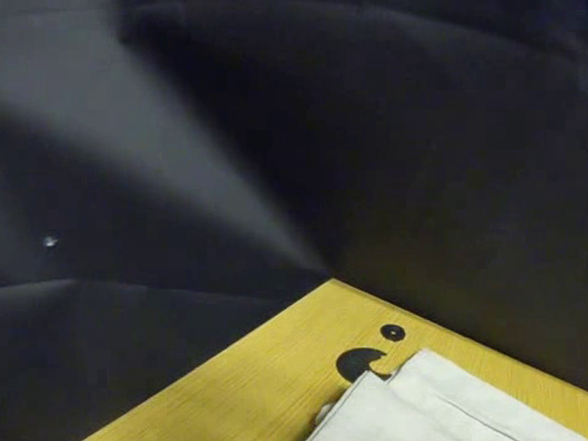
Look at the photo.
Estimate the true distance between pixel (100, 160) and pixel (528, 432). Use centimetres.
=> 43.4 cm.
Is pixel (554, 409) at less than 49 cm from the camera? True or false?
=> True.
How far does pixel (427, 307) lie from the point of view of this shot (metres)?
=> 0.328 m.
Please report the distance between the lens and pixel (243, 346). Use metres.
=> 0.263 m.
